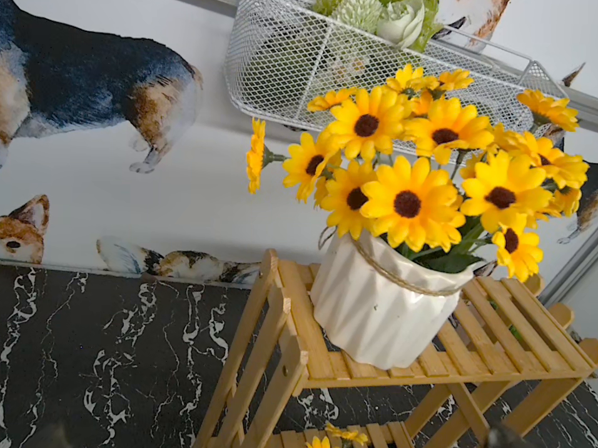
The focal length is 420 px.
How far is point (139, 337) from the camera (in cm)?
56.9
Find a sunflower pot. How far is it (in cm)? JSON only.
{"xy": [385, 303], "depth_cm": 25.6}
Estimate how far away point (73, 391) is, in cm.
48.6
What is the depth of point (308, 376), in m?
0.260
